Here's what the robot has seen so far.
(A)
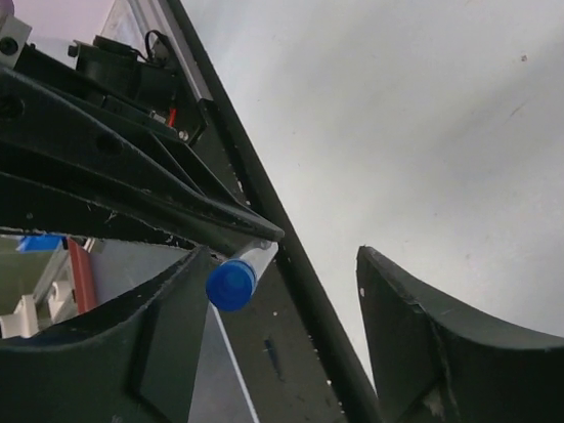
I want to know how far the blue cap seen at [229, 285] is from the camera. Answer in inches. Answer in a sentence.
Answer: In camera coordinates, the blue cap seen at [229, 285] has a depth of 4.7 inches.
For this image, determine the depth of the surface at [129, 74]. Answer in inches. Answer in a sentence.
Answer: From the lens, the surface at [129, 74] is about 20.0 inches away.
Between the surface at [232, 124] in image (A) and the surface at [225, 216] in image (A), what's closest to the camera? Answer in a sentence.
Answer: Of the surface at [225, 216] in image (A) and the surface at [232, 124] in image (A), the one nearer the lens is the surface at [225, 216] in image (A).
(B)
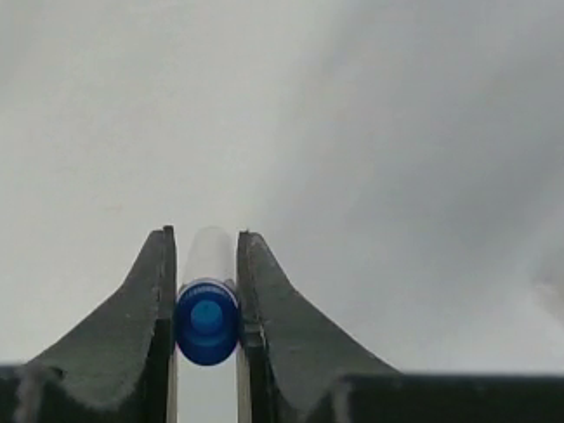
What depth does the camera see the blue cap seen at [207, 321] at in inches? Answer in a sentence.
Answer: The distance between the lens and the blue cap seen at [207, 321] is 4.9 inches.
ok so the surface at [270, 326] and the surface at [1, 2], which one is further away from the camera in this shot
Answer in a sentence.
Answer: Of the surface at [270, 326] and the surface at [1, 2], the one sitting further away is the surface at [1, 2].
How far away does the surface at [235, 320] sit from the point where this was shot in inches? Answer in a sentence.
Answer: From the viewpoint of this photo, the surface at [235, 320] is 5.0 inches away.
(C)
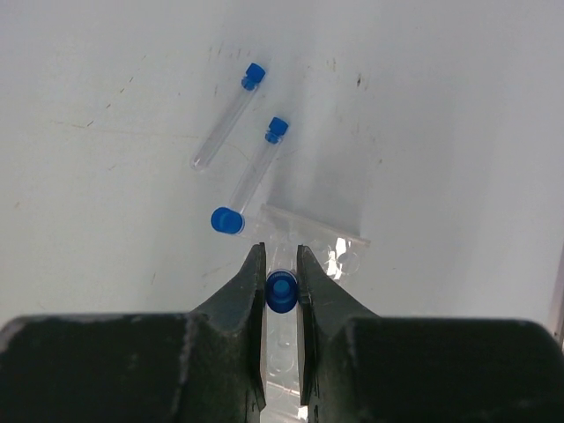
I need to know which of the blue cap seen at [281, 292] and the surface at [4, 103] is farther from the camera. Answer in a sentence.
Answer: Out of the blue cap seen at [281, 292] and the surface at [4, 103], the one further from the camera is the surface at [4, 103].
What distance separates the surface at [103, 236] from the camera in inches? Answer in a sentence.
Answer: From the viewpoint of this photo, the surface at [103, 236] is 10.2 inches away.
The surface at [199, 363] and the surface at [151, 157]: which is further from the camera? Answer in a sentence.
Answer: Between the surface at [199, 363] and the surface at [151, 157], the greater distance from the camera belongs to the surface at [151, 157].
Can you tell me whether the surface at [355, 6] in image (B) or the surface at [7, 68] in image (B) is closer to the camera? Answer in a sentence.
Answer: For the surface at [355, 6] in image (B) versus the surface at [7, 68] in image (B), closer to the camera is the surface at [355, 6] in image (B).
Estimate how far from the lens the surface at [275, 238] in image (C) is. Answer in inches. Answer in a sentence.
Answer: The depth of the surface at [275, 238] in image (C) is 10.0 inches.
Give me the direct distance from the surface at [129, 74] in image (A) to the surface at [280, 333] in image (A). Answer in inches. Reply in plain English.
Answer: Straight-line distance, the surface at [129, 74] in image (A) to the surface at [280, 333] in image (A): 14.5 inches.
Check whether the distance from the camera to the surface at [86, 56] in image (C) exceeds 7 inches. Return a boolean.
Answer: true
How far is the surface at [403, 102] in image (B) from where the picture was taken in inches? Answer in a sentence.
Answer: The surface at [403, 102] in image (B) lies at roughly 12.5 inches from the camera.
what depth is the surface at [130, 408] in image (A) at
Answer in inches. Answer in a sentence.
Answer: The camera sees the surface at [130, 408] in image (A) at a depth of 2.8 inches.
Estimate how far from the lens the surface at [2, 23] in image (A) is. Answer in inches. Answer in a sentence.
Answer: Relative to the camera, the surface at [2, 23] in image (A) sits at a depth of 5.5 inches.
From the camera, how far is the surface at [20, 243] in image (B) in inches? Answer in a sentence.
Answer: Looking through the camera, the surface at [20, 243] in image (B) is about 15.0 inches away.
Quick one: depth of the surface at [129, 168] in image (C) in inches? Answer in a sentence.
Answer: The camera sees the surface at [129, 168] in image (C) at a depth of 10.1 inches.
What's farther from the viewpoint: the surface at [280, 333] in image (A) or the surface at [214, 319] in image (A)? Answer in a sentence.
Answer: For the surface at [280, 333] in image (A) versus the surface at [214, 319] in image (A), the deeper object is the surface at [214, 319] in image (A).
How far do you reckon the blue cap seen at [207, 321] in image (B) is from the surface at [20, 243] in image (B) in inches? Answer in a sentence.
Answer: The surface at [20, 243] in image (B) lies at a distance from the blue cap seen at [207, 321] in image (B) of about 11.4 inches.
